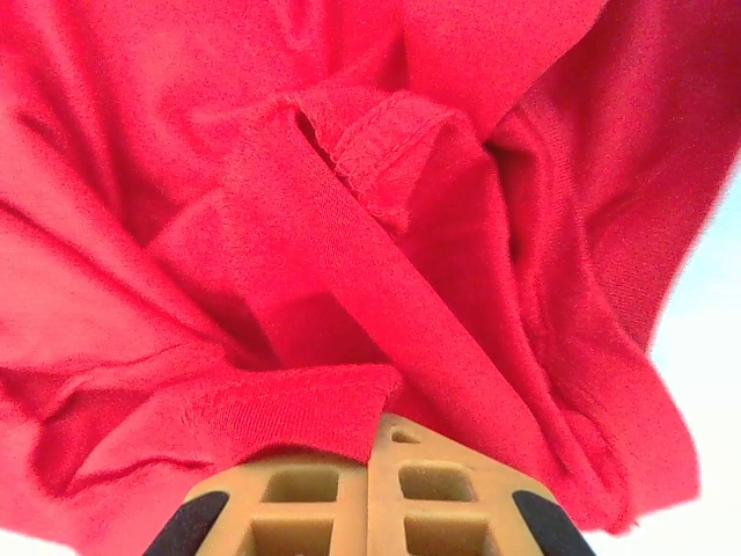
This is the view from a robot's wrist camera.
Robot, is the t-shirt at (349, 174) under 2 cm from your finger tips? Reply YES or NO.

NO

